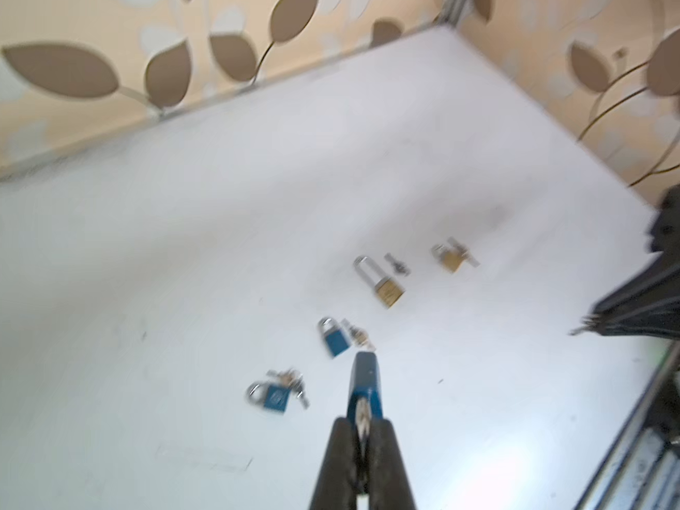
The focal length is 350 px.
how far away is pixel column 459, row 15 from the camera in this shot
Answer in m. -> It's roughly 0.797 meters from the lens.
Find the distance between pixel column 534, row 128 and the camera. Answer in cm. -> Estimated at 65.1 centimeters.
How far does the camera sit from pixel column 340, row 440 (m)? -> Approximately 0.085 meters.
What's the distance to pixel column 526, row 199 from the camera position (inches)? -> 22.2 inches or so.
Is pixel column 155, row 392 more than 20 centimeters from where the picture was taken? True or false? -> true
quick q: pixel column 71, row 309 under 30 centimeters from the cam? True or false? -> false
